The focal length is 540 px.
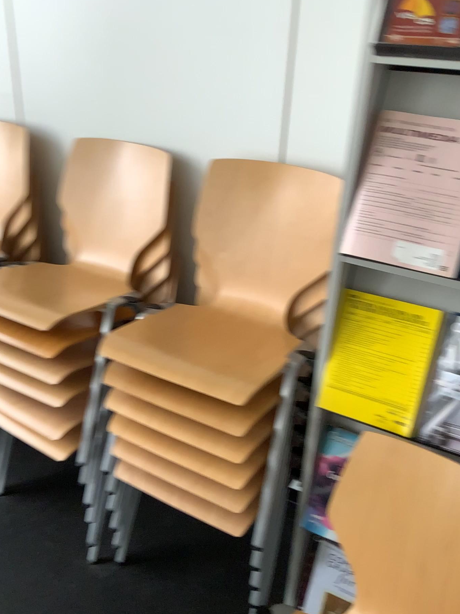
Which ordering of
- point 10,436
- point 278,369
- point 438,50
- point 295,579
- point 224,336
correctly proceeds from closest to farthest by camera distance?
point 438,50
point 278,369
point 224,336
point 295,579
point 10,436

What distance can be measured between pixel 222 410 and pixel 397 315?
17.1 inches

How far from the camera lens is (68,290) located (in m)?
1.61

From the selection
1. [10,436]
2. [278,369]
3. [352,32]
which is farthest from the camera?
[10,436]

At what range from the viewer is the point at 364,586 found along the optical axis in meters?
1.17

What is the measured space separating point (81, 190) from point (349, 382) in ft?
3.66

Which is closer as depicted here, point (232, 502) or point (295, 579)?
point (232, 502)

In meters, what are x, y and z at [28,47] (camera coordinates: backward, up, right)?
(-1.78, 0.86, -0.67)

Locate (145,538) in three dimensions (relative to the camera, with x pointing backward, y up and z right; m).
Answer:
(-1.84, -0.77, -0.28)

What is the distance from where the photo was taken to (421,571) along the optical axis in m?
1.08

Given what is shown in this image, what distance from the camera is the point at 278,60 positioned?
1426 millimetres

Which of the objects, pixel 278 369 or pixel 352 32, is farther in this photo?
pixel 278 369

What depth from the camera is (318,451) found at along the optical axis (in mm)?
1331

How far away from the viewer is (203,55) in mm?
1527

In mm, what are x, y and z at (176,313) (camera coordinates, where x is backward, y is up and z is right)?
(-1527, -18, -152)

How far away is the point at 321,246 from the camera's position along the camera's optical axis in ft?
4.67

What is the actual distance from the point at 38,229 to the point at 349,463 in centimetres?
143

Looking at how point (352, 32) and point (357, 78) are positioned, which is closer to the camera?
point (357, 78)

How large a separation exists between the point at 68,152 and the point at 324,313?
1079 mm

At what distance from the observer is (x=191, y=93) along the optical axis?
5.19ft

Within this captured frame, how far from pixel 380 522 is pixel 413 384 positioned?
11.5 inches

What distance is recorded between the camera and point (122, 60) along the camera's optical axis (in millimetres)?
1654

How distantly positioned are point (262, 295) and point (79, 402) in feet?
1.99
